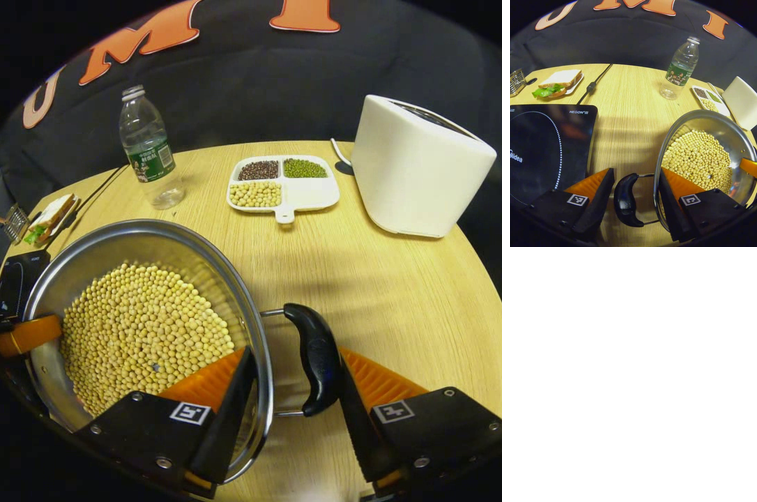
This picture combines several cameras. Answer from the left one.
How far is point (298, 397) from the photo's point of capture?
0.140 meters

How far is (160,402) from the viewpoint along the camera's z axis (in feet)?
0.219

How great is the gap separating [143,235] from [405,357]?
26.7cm

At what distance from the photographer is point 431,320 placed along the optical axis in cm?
15.7

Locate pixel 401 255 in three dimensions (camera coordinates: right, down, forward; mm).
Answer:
(169, 5, 213)

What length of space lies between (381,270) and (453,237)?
0.146 m

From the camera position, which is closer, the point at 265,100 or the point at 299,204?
the point at 299,204

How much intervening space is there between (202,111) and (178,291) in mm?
497

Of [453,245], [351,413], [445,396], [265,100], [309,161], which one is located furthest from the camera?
[265,100]

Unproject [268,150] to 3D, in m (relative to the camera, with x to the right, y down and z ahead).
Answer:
(0.029, -0.240, 0.427)

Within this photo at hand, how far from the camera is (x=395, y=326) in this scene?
0.164m

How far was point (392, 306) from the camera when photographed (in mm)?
178

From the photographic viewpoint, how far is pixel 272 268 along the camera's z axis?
0.230m

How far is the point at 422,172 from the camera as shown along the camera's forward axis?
151 millimetres

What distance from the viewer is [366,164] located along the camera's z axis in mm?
247

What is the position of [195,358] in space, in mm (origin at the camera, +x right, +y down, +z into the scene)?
(-50, 100, 164)

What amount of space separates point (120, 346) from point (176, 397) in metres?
0.135

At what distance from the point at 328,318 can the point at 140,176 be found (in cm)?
30.6

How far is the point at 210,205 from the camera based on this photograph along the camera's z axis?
32.2cm

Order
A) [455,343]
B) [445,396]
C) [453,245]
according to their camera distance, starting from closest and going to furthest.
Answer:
[445,396], [455,343], [453,245]

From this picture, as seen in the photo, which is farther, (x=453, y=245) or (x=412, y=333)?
(x=453, y=245)

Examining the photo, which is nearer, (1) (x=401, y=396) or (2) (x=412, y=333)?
(1) (x=401, y=396)

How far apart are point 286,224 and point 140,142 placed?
227 mm
